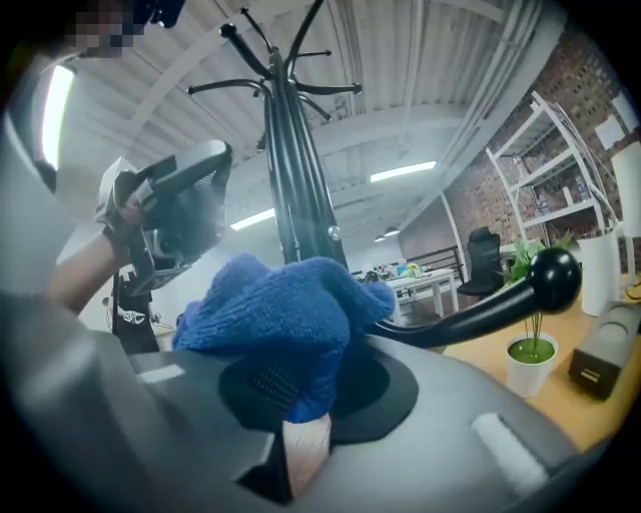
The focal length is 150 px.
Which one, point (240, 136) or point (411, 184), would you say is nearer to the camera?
point (240, 136)

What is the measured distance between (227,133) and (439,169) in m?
3.933

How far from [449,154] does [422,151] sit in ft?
1.790

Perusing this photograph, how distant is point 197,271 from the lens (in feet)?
8.397

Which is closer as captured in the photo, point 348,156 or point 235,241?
point 348,156

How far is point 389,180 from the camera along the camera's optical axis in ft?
10.241

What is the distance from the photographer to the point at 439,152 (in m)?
2.365

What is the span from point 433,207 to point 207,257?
6011 millimetres

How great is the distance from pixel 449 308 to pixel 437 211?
2.833 metres

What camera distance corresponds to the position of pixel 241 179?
2.006 m

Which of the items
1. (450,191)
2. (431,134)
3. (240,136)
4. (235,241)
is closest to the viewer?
(240,136)

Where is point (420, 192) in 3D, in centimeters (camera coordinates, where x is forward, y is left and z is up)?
(380.8, -280.7, 180.4)

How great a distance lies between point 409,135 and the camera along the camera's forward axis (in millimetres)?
1960

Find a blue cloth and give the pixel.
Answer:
[275, 316]

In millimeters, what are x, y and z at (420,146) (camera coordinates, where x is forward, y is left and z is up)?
(2234, -1834, 2056)

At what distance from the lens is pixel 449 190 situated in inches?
113.29

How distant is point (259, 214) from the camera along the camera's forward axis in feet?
8.752

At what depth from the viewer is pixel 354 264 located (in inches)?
197.38
